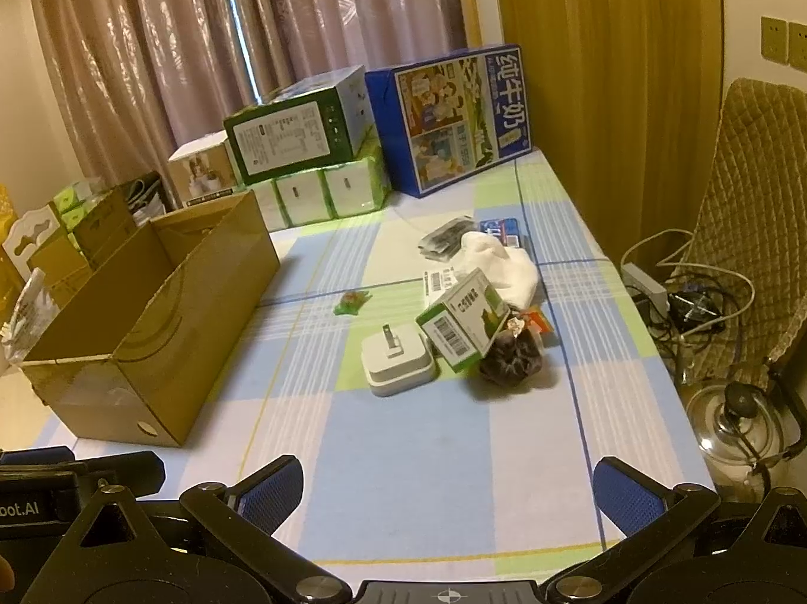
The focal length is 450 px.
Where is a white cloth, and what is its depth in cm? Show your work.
Location: (510, 270)
Edges: (461, 242), (535, 289)
Span in pixels = sqrt((535 - 461)^2 + (289 - 242)^2) = 88 px
Physical span: about 9.9 cm
Depth = focal length * physical span / span in pixels = 450 * 9.9 / 88 = 50.6 cm
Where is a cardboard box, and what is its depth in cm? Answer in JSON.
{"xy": [128, 364], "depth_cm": 32.2}
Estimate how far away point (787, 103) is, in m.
0.504
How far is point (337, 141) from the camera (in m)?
0.624
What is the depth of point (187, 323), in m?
0.412
